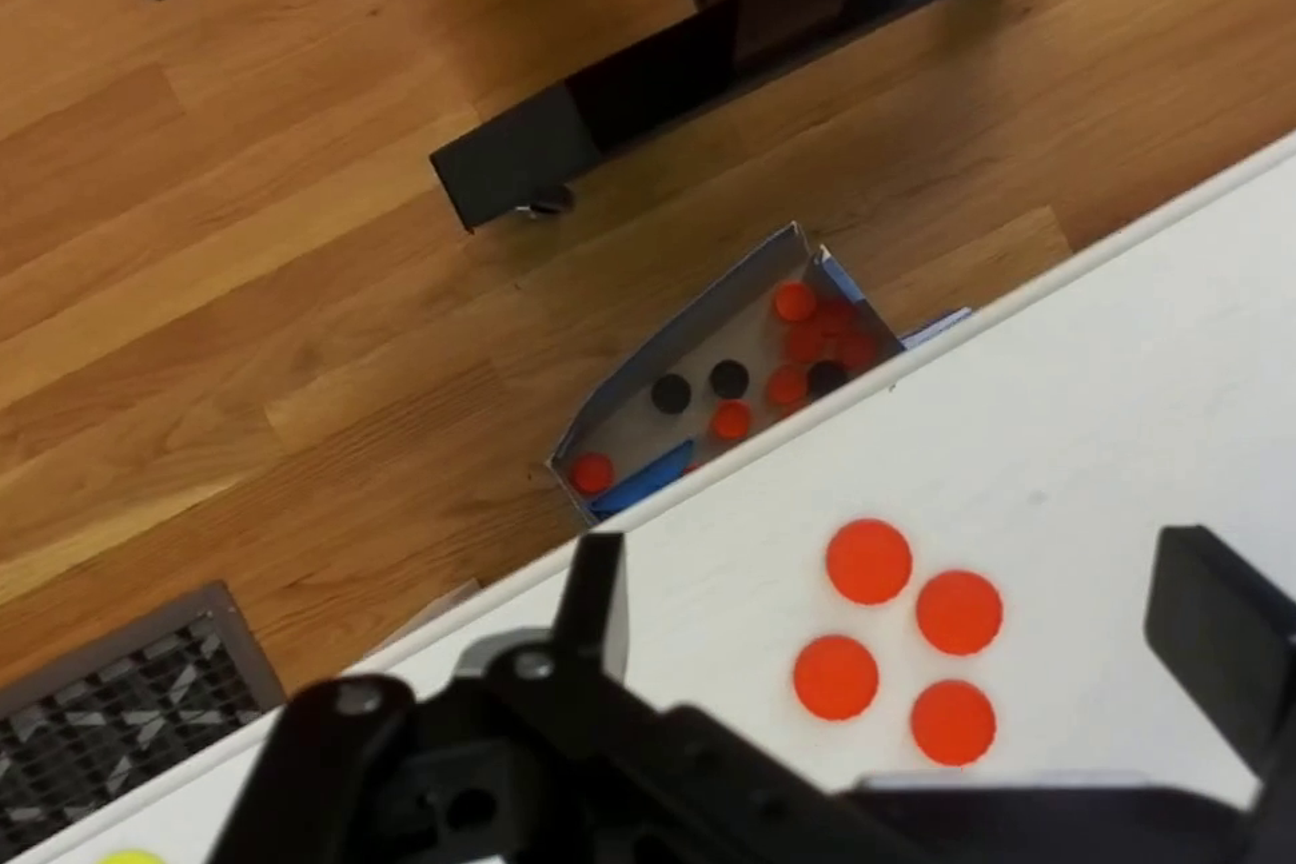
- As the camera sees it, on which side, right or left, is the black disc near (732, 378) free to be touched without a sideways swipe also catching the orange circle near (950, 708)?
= left
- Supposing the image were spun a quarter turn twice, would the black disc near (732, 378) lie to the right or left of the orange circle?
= right
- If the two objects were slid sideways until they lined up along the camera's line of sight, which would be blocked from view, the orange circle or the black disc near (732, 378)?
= the black disc
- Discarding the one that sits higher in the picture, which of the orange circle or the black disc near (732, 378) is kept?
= the orange circle
